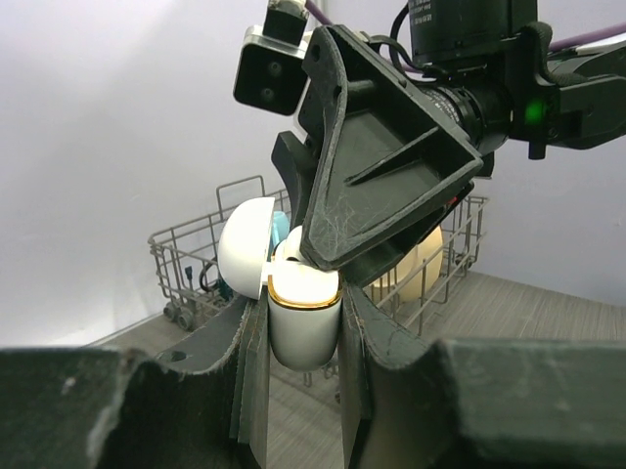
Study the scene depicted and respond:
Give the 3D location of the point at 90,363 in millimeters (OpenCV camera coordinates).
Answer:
(-20, 11, 33)

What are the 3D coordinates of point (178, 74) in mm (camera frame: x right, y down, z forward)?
(-244, -292, 687)

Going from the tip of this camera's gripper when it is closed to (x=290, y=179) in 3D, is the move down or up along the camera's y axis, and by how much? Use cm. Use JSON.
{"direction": "up", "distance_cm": 5.0}

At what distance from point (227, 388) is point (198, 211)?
0.753 meters

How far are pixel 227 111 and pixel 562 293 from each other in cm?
75.0

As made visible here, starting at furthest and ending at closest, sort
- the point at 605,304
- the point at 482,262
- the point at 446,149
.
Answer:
the point at 482,262 → the point at 605,304 → the point at 446,149

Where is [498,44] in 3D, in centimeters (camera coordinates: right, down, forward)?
(10.6, -11.1, 21.9)

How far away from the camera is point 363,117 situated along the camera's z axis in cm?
17.2

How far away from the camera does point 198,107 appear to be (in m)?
0.730

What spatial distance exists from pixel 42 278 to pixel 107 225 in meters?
0.125

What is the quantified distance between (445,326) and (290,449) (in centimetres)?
33.8

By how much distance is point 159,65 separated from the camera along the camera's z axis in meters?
0.658

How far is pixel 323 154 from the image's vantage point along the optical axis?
0.150m

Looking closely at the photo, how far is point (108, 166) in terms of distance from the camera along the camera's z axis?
2.061 feet

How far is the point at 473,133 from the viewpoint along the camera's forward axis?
0.221 metres

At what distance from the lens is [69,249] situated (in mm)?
612

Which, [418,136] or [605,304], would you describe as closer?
[418,136]

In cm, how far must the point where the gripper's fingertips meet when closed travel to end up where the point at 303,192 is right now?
5.9

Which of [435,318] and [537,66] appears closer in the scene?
[537,66]

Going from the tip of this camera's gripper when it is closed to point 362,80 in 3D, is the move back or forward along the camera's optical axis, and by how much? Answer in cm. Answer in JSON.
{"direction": "forward", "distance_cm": 2.4}

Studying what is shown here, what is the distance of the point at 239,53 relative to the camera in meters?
0.774

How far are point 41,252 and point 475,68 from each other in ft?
2.086

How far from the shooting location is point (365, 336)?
8.6 cm

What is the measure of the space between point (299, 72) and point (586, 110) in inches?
6.83

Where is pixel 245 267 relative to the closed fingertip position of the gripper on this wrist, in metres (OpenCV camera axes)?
(-0.015, -0.010, -0.047)

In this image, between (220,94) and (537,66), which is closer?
(537,66)

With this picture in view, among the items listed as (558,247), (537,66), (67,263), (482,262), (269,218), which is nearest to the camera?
(269,218)
